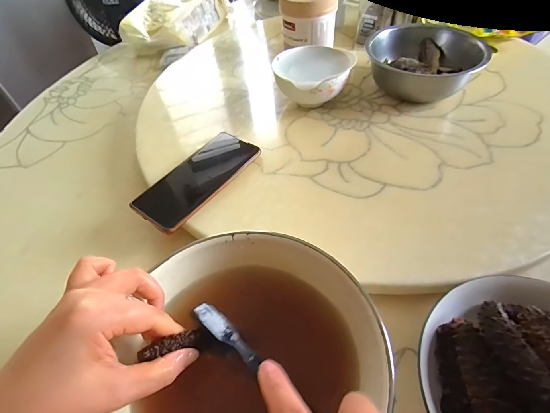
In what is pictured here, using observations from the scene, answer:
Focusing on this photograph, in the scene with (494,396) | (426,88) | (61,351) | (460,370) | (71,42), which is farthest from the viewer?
(71,42)

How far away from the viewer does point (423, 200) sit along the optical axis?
34.7 centimetres

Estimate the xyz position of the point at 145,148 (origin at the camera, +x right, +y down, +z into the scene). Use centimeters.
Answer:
(-18.1, -8.0, 43.6)

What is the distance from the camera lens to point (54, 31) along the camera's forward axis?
1086 millimetres

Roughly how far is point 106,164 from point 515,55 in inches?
26.72

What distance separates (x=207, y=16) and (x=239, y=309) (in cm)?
71.3

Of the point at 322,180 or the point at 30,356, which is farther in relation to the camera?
the point at 322,180

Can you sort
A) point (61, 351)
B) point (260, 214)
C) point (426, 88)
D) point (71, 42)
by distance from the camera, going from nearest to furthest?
point (61, 351), point (260, 214), point (426, 88), point (71, 42)

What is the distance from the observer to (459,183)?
358mm

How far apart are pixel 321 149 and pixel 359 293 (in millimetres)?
218

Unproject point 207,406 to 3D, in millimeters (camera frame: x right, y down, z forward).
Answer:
(-55, 162, 252)

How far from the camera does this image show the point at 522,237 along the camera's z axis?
31.4 cm

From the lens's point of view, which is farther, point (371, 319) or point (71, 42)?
point (71, 42)

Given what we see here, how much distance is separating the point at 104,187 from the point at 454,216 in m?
0.45

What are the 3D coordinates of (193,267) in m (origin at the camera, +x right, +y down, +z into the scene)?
(-0.073, 0.055, 0.281)

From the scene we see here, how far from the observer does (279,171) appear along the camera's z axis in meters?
0.39

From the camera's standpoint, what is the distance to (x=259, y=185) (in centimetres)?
37.5

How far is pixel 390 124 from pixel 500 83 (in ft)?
0.64

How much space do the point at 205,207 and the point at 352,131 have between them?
22.4 centimetres

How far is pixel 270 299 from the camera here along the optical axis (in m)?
0.29

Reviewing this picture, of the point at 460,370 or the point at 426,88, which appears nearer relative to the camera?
the point at 460,370

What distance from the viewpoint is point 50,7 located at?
104.4cm

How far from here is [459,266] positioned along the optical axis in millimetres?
295
